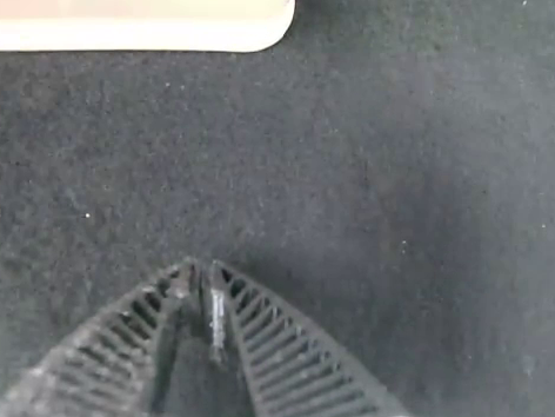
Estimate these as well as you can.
How far into the scene is point (67, 216), counting from the camera? (Unit: millimetres) Leave out the unit.
137

100 mm: is point (438, 125) farther than that from the camera? Reply YES or NO.
YES

which is deeper point (519, 50) or point (140, 22)
point (519, 50)

Which of point (260, 374) or point (352, 150) is the shorter distance from the camera?
point (260, 374)

How far back from the lens is point (218, 203)? (Unit: millimetres) Leave out the unit.
150

I want to know how far point (218, 203) is from point (438, 125). (Unit: millimetres) Leave out the unit.
76

